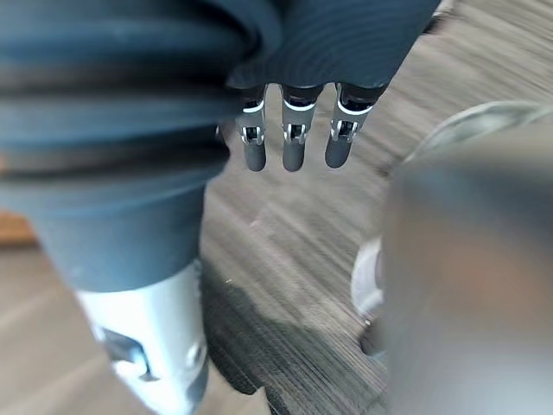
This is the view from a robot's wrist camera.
| camera distance the point at [347, 380] minus the point at [192, 257] | 495 mm |
| dist the point at [434, 222] to the point at [258, 303] | 559 mm |
| distance from camera to the point at [174, 278] | 87 mm |
| the point at [434, 222] depth | 158 mm |
| sensor-to-point at [210, 202] distance | 754 mm |
| the point at [174, 278] distance from the point at [192, 257] | 11 mm |
| depth reading for the point at [253, 216] | 713 mm |
